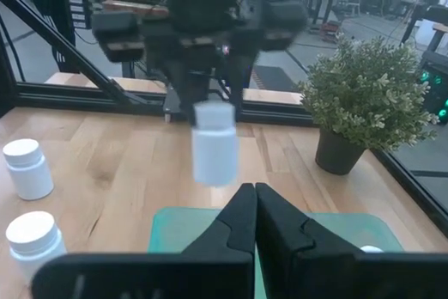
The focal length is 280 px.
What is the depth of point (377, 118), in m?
0.364
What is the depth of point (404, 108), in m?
0.363
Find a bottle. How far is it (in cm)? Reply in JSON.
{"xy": [26, 160], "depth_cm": 32.5}
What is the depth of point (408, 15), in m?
3.921
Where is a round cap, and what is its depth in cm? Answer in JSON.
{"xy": [32, 231], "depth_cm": 24.0}
